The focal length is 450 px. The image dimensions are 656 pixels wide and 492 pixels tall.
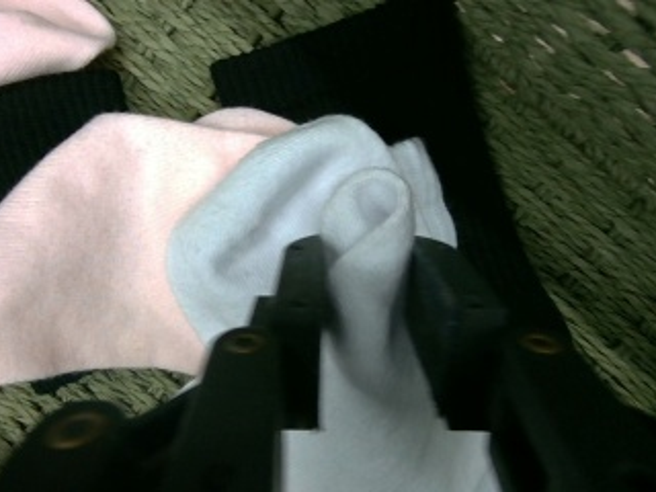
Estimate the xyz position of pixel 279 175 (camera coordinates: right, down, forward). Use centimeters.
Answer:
(-1.0, -1.5, 9.1)

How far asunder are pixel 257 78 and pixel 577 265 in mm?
116

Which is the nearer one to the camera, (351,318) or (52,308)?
(351,318)

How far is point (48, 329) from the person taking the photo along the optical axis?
12.7 cm

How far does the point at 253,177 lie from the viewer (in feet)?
0.298

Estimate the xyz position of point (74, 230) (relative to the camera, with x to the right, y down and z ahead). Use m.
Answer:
(-0.072, -0.004, 0.127)

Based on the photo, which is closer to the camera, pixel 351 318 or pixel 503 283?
pixel 351 318

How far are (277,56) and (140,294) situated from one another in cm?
8.3

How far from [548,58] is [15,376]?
0.545 feet

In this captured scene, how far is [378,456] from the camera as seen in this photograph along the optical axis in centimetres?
9.8

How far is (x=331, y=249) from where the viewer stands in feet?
0.318

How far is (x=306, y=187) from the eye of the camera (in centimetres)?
9.6

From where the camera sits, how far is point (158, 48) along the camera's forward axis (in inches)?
5.63

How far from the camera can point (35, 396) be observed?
0.522ft

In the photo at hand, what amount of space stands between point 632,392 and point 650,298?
0.032 metres

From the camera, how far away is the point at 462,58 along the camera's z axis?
0.430ft

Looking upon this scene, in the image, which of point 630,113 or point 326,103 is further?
point 326,103

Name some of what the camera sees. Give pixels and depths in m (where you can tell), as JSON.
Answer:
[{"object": "light blue sock", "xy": [359, 232]}, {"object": "black cloth", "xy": [376, 78], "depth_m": 0.130}]
